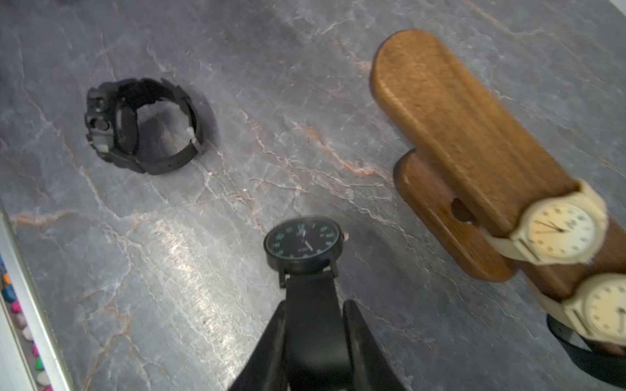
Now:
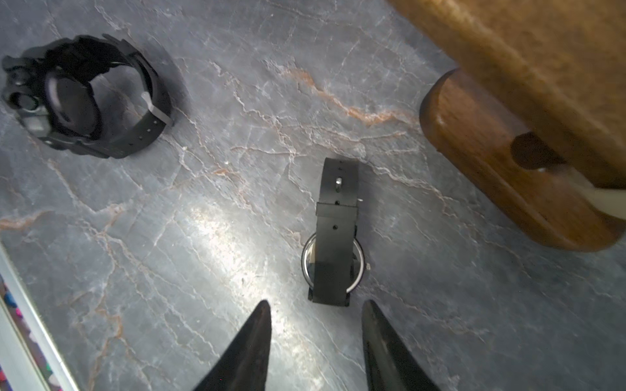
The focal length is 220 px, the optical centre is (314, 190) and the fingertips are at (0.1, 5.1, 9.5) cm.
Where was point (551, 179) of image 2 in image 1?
[475, 229]
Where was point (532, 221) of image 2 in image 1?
[463, 258]
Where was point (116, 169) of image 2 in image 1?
[145, 183]
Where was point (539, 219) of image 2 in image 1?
[468, 257]
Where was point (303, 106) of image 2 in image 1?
[310, 155]
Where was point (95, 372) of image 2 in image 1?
[94, 368]
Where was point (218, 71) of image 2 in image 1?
[246, 118]
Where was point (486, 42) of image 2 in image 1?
[433, 146]
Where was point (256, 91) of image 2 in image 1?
[274, 138]
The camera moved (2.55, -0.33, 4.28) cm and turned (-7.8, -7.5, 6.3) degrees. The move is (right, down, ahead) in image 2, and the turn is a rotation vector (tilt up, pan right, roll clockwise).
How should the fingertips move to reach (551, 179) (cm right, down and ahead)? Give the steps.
Match in image 1: (475, 229)
Lens distortion: small
Corrected for the turn = (475, 229) rotated by (7.8, 7.5, -6.3) degrees = (524, 180)
Shift in x = 524 - 551 = -27 px
Pixels from centre = 524 - 314 = 210 px
Depth = (focal length * move right - pixels from centre * move ahead) / shift = (220 * 2.55 - 210 * 4.28) / (-27) = (561 - 898.8) / (-27) = -337.8 / (-27) = 12.5 cm
Right of the camera = (x - centre x) * depth / focal length = (551 - 314) * 12.5 / 220 = 13.5 cm
Down from the camera = (y - centre y) * depth / focal length = (179 - 190) * 12.5 / 220 = -0.6 cm
From the fingertips = (right, down, depth) - fingertips = (13.5, -0.6, 12.5) - (0.1, 5.1, 9.5) = (13.4, -5.7, 3.0) cm
Would the fingertips close on that exact spot? no
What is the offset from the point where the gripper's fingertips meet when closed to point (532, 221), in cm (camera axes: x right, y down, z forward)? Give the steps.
Match in image 1: (463, 258)
Lens distortion: small
Corrected for the turn = (463, 258) rotated by (7.8, 7.5, -6.3) degrees = (510, 212)
Shift in x = 510 - 532 = -22 px
Pixels from centre = 510 - 314 = 196 px
Depth = (focal length * move right - pixels from centre * move ahead) / shift = (220 * 2.55 - 196 * 4.28) / (-22) = (561 - 838.88) / (-22) = -277.88 / (-22) = 12.6 cm
Right of the camera = (x - centre x) * depth / focal length = (532 - 314) * 12.6 / 220 = 12.5 cm
Down from the camera = (y - centre y) * depth / focal length = (221 - 190) * 12.6 / 220 = 1.8 cm
From the fingertips = (right, down, depth) - fingertips = (12.5, 1.8, 12.6) - (0.1, 5.1, 9.5) = (12.4, -3.3, 3.1) cm
Would the fingertips close on that exact spot? no
